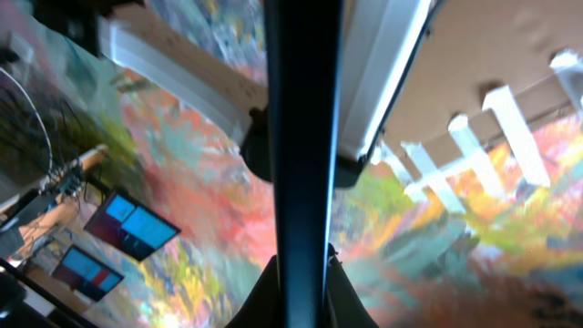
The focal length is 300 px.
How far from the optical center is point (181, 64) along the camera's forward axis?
0.309 metres

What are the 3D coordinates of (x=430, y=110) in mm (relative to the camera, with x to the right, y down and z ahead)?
(378, -148, 809)

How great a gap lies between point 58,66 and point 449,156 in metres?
1.563

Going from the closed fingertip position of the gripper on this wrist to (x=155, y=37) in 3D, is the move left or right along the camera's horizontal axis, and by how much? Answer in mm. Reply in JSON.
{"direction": "left", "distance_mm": 145}

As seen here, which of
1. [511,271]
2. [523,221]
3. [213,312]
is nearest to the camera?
[523,221]

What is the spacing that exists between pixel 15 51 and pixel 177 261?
1.323m

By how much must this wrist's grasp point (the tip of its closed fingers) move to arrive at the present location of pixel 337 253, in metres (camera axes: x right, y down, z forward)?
(0.194, 0.349, 1.174)

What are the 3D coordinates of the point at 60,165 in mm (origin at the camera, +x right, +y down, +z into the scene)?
(-937, 3, 1185)

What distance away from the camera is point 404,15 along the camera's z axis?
0.683 ft

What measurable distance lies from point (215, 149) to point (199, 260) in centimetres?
83.8

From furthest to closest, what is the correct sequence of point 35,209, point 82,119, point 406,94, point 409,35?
point 82,119 → point 35,209 → point 406,94 → point 409,35

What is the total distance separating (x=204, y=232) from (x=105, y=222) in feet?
1.677

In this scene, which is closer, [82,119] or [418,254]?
[418,254]

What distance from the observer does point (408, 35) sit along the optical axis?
218 mm

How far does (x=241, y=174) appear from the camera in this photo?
4.038 ft

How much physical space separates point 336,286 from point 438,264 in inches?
47.97

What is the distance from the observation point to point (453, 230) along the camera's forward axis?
3.282 feet

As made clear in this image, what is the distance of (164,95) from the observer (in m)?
1.142

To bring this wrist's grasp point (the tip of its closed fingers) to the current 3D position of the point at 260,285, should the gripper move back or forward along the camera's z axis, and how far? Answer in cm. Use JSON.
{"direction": "back", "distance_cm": 2.5}

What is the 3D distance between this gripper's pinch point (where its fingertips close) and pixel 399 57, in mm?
195

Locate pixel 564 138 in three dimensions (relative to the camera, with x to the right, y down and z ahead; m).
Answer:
(0.683, -0.064, 0.736)

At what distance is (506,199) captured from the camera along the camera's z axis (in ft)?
2.876

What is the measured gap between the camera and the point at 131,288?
2304 mm

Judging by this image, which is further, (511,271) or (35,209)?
(35,209)

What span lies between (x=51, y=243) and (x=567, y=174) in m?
3.038

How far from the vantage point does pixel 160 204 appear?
5.080 feet
